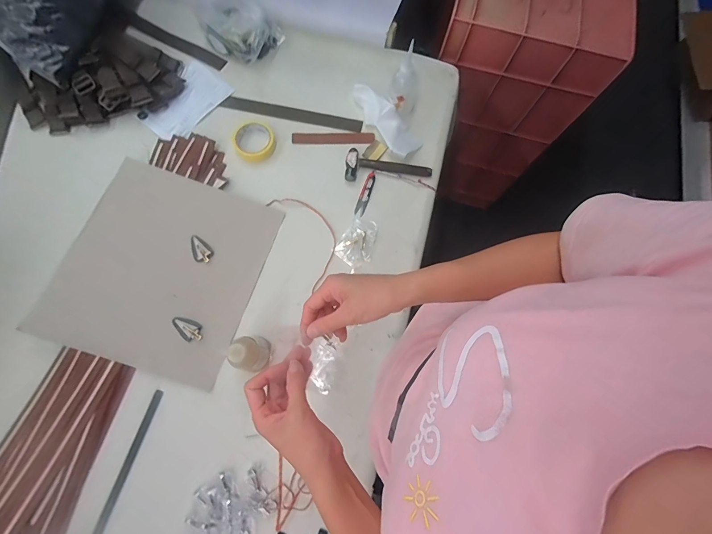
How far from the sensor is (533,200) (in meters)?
2.035

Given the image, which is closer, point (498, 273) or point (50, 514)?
point (498, 273)

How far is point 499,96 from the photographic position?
0.957 metres

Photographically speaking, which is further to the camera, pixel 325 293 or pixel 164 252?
pixel 164 252

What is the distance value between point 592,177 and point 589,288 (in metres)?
2.141

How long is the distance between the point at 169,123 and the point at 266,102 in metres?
0.236

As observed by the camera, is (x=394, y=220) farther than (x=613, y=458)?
Yes

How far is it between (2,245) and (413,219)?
0.899m

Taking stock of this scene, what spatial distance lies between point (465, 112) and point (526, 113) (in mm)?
181

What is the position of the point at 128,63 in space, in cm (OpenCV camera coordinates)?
(-53.3, -47.5, 76.3)

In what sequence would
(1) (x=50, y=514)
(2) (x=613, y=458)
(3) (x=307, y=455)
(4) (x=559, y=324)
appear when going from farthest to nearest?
(1) (x=50, y=514) > (3) (x=307, y=455) > (4) (x=559, y=324) > (2) (x=613, y=458)

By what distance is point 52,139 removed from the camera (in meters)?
0.770

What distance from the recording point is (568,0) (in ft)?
2.699

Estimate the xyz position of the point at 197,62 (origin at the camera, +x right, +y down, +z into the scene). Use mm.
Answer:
(-404, -521, 831)

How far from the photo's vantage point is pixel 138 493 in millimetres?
576

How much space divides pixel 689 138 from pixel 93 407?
2523mm

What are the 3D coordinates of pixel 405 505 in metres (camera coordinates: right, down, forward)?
(0.038, 0.181, 0.248)

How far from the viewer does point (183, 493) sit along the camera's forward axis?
1.883 feet

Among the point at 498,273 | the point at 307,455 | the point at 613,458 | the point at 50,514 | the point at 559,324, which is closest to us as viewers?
the point at 613,458

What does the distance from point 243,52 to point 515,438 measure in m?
0.926

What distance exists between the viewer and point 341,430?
1.970ft

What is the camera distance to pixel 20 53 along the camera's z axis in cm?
69.4

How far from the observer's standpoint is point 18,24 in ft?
2.174
